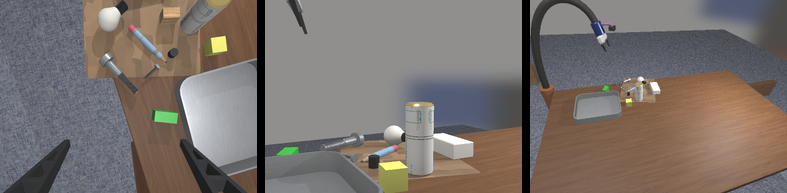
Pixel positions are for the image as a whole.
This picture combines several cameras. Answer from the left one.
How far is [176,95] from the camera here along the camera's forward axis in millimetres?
405

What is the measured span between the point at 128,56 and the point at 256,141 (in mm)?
433

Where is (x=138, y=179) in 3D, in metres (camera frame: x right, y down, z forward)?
(0.049, 0.429, 0.779)

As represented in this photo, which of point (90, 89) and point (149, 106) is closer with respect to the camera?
point (149, 106)

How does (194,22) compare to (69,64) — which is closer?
(194,22)

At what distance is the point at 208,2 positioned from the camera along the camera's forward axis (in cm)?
28.3

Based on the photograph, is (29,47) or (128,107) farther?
(29,47)

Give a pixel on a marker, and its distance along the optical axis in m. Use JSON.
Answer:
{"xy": [146, 43], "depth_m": 0.397}

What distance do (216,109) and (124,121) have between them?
99.8 centimetres

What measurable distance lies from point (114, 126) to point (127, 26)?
1.06 meters

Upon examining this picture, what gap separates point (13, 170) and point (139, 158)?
1480 millimetres

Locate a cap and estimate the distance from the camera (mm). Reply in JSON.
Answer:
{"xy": [172, 53], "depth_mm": 392}

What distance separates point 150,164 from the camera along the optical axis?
16.72 inches

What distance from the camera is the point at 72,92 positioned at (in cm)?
133.8

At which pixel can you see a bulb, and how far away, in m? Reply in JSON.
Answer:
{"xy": [111, 16], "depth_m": 0.356}

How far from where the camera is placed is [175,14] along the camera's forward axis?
0.37 meters

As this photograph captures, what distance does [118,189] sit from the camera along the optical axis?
138.1 cm

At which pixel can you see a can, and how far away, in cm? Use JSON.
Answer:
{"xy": [201, 14], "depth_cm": 31.5}

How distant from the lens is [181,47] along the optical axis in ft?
1.36

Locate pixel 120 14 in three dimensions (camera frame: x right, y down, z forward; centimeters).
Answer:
(-2.1, -20.2, 37.3)

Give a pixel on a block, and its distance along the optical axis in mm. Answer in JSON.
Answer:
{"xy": [164, 116], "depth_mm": 384}

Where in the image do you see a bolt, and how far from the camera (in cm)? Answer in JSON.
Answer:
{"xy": [116, 71], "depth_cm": 38.4}

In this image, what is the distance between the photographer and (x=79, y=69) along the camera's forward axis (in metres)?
1.33
